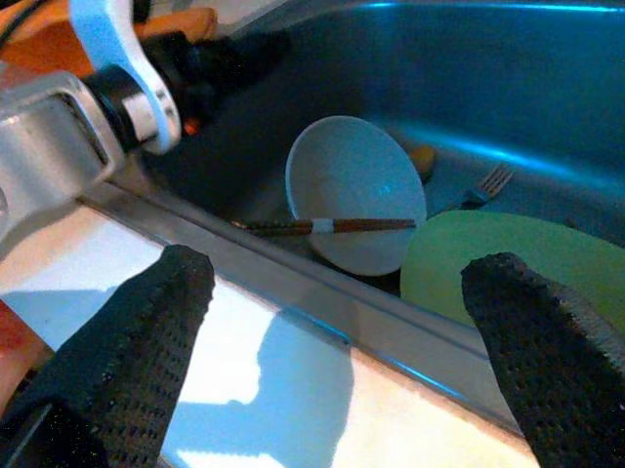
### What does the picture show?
A gripper's dark textured fingers reach over the edge of a sink holding dishes and utensils.

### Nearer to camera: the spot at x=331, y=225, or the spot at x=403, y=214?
spot at x=331, y=225

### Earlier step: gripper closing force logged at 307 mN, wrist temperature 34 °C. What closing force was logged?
307 mN

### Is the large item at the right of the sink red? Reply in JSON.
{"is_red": false, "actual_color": "green"}

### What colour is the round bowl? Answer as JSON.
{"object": "bowl", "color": "white"}

